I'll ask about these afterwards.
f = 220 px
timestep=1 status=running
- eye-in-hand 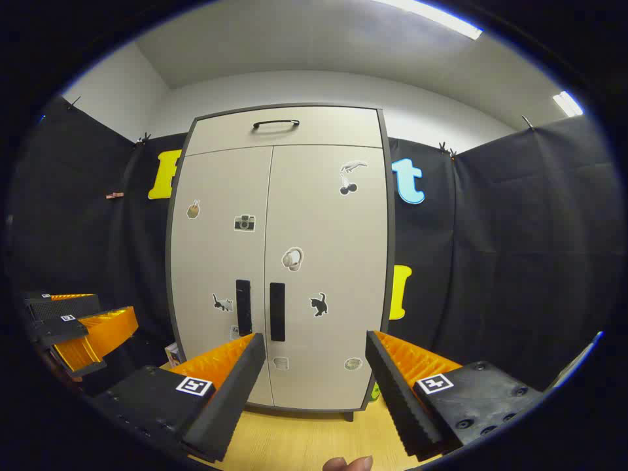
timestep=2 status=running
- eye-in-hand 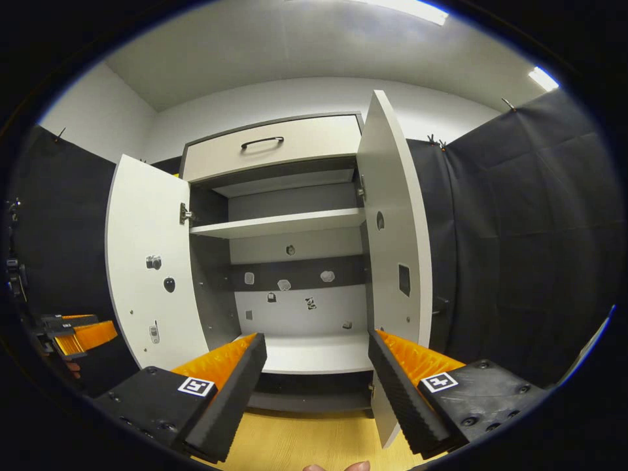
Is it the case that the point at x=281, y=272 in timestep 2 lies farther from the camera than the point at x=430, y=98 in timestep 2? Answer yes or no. no
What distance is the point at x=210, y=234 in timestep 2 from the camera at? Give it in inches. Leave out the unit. 11.4
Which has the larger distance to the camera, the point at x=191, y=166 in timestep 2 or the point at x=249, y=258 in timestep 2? point at x=249, y=258 in timestep 2
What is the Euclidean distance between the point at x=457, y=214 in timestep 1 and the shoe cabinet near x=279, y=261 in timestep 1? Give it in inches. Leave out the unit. 29.3
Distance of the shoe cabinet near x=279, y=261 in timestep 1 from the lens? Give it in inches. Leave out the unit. 17.0
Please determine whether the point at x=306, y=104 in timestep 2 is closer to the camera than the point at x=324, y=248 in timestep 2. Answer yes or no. no
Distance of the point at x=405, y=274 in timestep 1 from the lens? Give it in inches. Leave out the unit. 26.3
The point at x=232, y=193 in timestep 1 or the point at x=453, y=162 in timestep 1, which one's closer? point at x=232, y=193 in timestep 1
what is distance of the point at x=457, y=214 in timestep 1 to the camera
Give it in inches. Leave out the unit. 28.3
